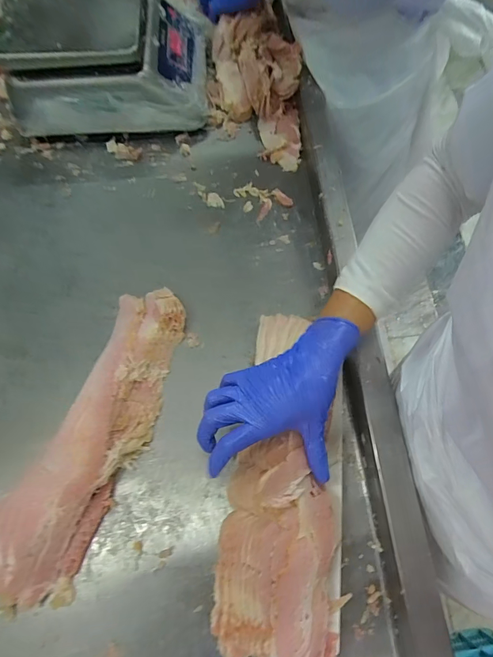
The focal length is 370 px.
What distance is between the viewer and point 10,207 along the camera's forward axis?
0.599 meters

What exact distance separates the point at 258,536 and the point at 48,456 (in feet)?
0.747

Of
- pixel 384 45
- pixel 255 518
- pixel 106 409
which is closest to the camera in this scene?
pixel 255 518

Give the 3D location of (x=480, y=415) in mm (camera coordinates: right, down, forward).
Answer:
(134, 51, 186)

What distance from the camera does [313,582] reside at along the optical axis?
0.283 meters

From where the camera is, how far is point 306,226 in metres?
0.526

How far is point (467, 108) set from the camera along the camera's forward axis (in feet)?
0.965

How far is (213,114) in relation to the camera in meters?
0.637

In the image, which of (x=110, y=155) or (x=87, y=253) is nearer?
(x=87, y=253)

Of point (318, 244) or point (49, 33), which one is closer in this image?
point (318, 244)

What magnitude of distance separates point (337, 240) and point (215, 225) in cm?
17.8

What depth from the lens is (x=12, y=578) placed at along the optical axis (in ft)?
1.080

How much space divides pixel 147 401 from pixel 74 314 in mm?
157

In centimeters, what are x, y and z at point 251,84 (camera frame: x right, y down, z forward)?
(1.8, -34.4, 59.5)

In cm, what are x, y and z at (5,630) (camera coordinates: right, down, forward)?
(-22.1, 28.5, 33.8)

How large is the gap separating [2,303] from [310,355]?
1.323ft

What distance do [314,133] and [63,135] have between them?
0.377 m

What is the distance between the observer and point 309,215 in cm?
53.4

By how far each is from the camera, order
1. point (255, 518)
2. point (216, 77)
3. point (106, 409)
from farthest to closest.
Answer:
1. point (216, 77)
2. point (106, 409)
3. point (255, 518)

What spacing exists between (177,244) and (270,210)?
0.450 feet

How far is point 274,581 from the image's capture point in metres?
0.284

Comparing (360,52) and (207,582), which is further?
(360,52)

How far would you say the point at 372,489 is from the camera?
351 mm
